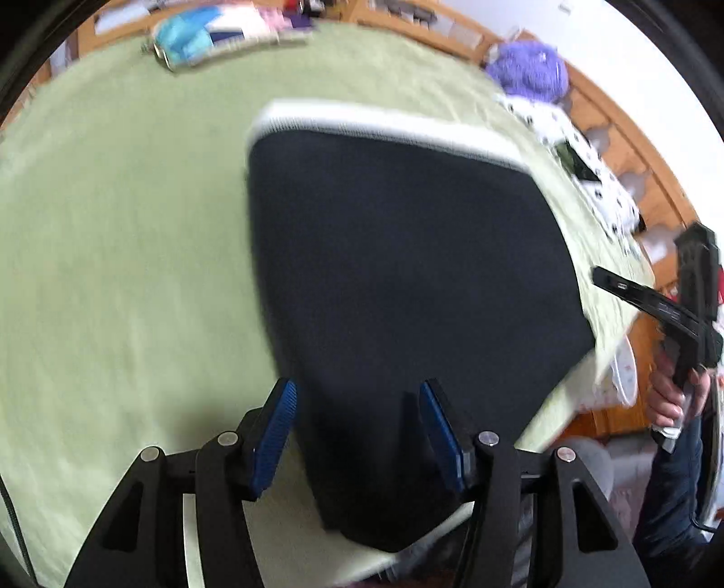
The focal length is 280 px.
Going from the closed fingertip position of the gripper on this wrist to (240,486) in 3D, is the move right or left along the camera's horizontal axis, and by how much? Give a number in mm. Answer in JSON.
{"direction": "left", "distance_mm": 31}

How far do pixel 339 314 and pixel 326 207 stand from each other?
71 millimetres

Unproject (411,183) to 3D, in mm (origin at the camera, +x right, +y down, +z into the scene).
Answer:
(42, -102, 197)

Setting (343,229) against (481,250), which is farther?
(481,250)

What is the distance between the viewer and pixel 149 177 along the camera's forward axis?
0.19 m

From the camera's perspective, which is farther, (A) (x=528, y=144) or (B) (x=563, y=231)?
(A) (x=528, y=144)

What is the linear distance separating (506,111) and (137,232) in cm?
105.8

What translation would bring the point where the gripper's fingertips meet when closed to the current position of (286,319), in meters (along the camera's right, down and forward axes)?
(-0.038, -0.032, 0.018)

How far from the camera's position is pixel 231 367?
163 millimetres

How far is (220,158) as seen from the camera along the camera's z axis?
226 mm

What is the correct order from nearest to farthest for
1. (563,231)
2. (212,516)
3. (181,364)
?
1. (212,516)
2. (181,364)
3. (563,231)

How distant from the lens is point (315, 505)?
14.5 cm

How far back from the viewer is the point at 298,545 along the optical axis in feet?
0.43

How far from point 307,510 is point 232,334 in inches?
4.92

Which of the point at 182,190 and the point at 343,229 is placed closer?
the point at 343,229

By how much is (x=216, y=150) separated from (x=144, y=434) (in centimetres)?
27.0

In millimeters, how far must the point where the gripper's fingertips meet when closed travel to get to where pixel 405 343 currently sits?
39

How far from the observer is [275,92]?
30.2cm

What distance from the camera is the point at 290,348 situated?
0.474ft

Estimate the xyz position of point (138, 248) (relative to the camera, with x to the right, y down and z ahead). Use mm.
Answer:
(-177, -53, 168)

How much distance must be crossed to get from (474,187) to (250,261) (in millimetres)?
205

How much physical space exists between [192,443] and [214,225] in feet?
0.54

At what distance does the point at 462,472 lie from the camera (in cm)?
6.4

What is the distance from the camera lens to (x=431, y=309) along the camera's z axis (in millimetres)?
164

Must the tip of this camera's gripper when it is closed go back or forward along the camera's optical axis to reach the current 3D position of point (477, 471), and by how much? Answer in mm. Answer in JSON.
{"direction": "back", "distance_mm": 66}

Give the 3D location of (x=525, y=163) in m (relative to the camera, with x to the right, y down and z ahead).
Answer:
(0.367, -0.331, 0.460)

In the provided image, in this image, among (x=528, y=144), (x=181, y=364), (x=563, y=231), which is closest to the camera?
(x=181, y=364)
